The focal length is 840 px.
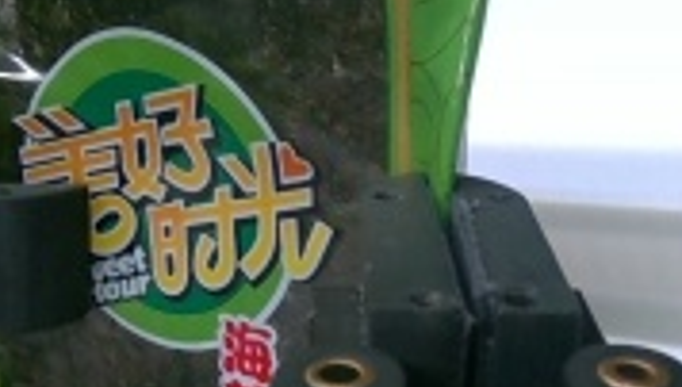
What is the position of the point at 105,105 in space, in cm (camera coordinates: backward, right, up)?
(-12.4, -3.5, 1.3)

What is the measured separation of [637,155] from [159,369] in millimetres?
186

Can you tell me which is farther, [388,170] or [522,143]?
[522,143]

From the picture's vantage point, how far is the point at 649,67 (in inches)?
11.48

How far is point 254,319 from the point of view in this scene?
0.12m

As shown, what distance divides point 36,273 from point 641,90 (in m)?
0.22

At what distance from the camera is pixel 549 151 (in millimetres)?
281

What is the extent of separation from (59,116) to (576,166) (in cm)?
18.7

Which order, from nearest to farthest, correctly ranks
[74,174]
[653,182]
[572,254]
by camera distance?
[74,174], [572,254], [653,182]

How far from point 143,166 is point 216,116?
1.6 cm

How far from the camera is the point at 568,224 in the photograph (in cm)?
21.5

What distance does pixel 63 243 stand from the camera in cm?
12.3

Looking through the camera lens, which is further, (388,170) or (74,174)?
(74,174)

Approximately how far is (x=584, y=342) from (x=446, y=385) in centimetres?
1.5

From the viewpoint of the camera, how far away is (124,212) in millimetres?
127

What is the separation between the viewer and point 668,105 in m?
0.28

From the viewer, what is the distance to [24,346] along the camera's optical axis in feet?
0.48

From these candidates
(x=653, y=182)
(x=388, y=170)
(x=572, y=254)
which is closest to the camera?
(x=388, y=170)

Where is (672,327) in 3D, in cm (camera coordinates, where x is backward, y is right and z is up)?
(-21.0, 8.5, -3.4)

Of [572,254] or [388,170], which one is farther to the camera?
[572,254]

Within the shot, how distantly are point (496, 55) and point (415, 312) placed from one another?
26.8cm

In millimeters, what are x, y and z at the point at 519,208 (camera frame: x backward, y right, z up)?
(-97, 21, -2)

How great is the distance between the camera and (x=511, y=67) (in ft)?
1.05
